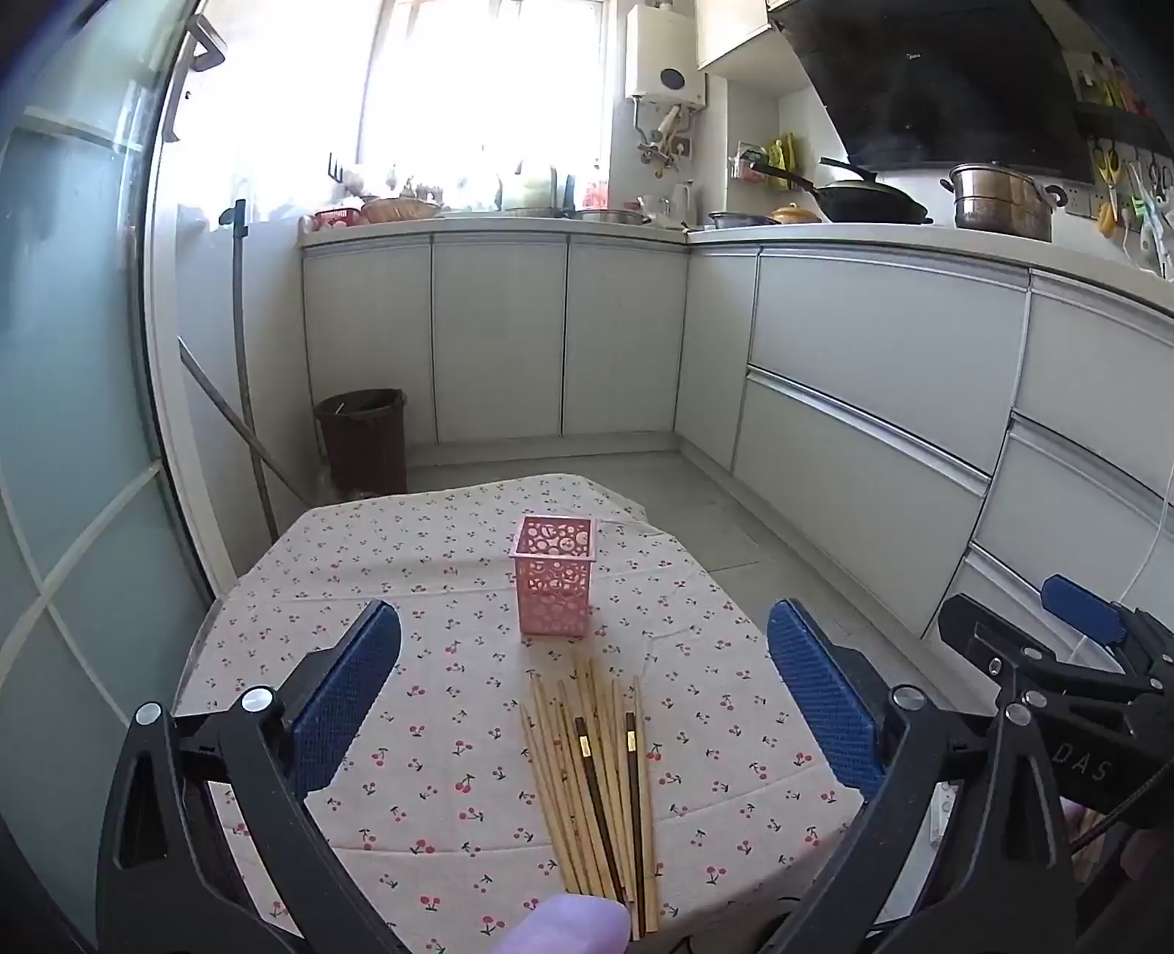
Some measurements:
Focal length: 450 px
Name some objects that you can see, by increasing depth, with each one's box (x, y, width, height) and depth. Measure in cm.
1. wooden chopstick: [558, 680, 60, 220]; 24.2 cm
2. wooden chopstick: [520, 704, 59, 189]; 31.0 cm
3. wooden chopstick: [531, 675, 59, 218]; 32.4 cm
4. pink plastic basket: [511, 514, 84, 122]; 47.5 cm
5. black frying pan: [751, 158, 180, 66]; 80.4 cm
6. brown trash can: [315, 389, 92, 109]; 101.5 cm
7. red plastic basket: [313, 208, 49, 21]; 106.9 cm
8. wicker basket: [362, 197, 78, 27]; 112.4 cm
9. stainless steel pot: [709, 211, 70, 18]; 119.8 cm
10. stainless steel pot: [570, 209, 79, 16]; 136.8 cm

